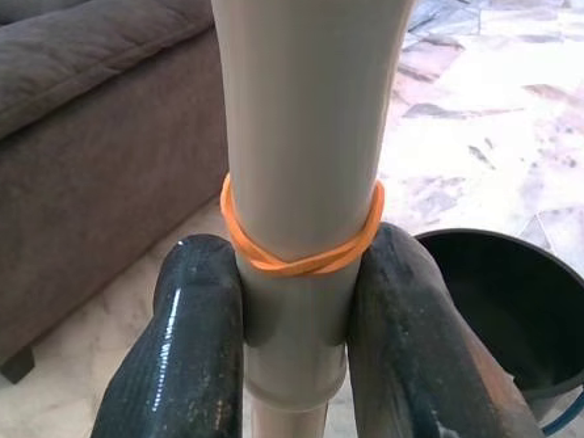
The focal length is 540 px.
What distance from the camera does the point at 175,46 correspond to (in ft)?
2.97

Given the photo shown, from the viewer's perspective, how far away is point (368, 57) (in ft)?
0.22

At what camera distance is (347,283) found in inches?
3.19

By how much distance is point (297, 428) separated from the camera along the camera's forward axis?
0.11 m

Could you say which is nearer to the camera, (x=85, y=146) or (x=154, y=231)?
(x=85, y=146)

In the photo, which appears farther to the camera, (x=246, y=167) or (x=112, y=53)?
(x=112, y=53)

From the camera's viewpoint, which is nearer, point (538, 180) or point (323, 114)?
point (323, 114)

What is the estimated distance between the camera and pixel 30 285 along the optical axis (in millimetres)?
818

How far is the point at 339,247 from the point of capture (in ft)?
0.25

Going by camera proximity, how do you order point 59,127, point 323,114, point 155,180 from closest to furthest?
point 323,114 → point 59,127 → point 155,180

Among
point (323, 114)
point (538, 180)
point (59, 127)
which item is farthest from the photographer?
point (538, 180)

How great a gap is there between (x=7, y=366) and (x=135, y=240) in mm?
310

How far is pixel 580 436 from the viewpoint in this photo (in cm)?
86.2

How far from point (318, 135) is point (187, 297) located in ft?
0.10

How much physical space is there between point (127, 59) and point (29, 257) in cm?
34.5

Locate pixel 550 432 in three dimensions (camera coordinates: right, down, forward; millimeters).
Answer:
(305, 253, 652)

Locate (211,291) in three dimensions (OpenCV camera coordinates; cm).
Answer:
(-1.2, 1.0, 7.7)

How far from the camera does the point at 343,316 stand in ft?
0.28

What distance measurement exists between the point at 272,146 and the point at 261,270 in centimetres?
2.0

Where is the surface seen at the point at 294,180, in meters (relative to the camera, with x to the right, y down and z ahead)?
(0.000, -0.005, 0.066)

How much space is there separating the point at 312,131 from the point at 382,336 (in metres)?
0.03

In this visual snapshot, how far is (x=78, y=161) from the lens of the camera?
813 mm

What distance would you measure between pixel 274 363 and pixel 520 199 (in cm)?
134.4
